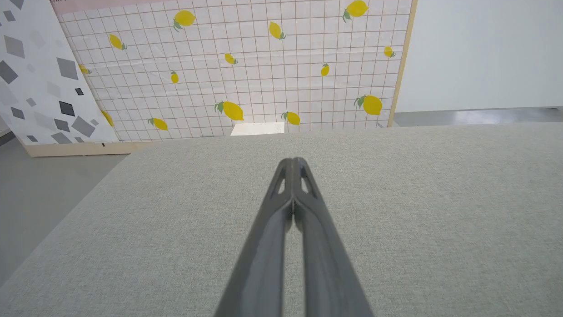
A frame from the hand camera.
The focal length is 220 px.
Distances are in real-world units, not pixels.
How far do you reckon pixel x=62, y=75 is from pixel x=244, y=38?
Best guess: 80.1 cm.
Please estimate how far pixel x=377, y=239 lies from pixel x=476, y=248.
I'd say 9.9 cm.
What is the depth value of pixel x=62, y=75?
Somewhere near 88.2 cm.
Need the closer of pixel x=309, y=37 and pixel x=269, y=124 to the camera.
Pixel x=309, y=37 is closer.
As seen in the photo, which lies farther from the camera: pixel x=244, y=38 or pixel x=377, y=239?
My answer is pixel x=244, y=38.
